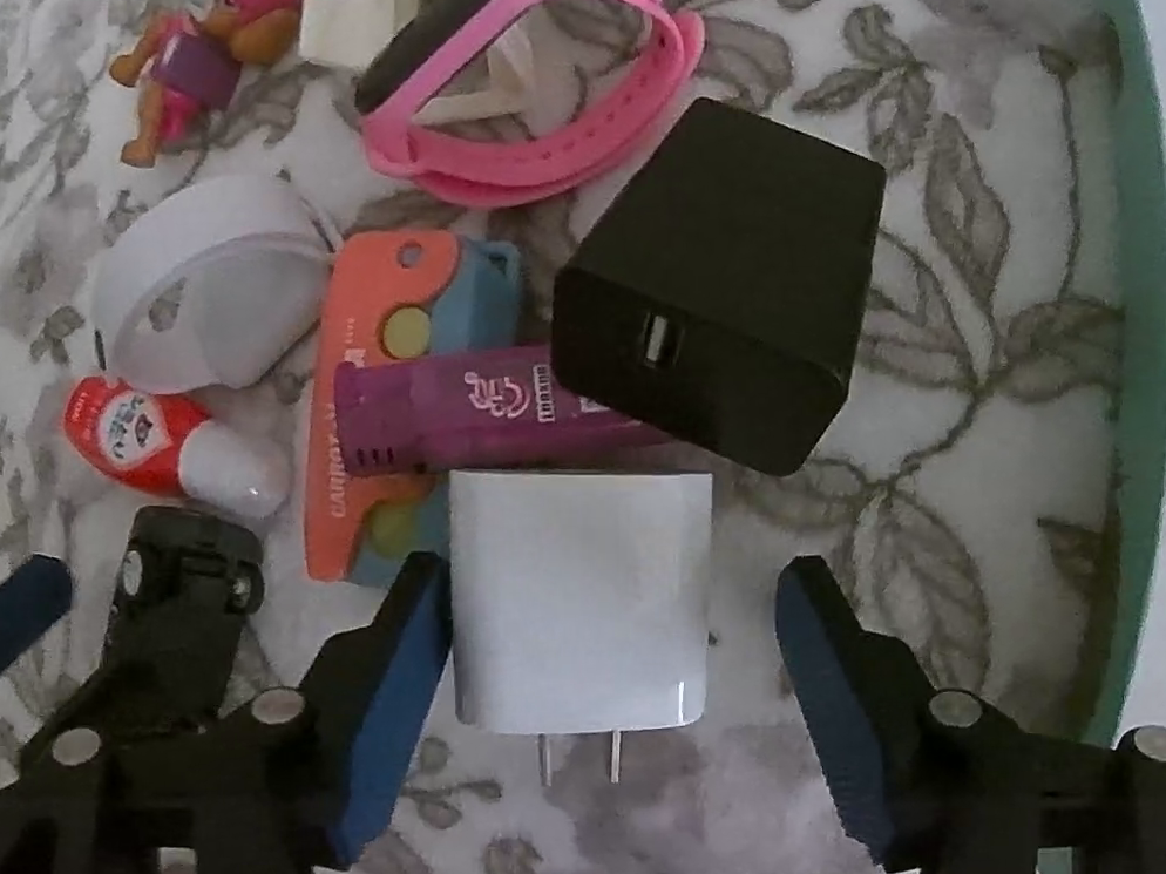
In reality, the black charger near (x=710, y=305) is 4 centimeters wide.
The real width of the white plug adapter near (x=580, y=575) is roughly 4 centimeters.
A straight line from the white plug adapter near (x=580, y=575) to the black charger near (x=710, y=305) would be 4 centimeters long.
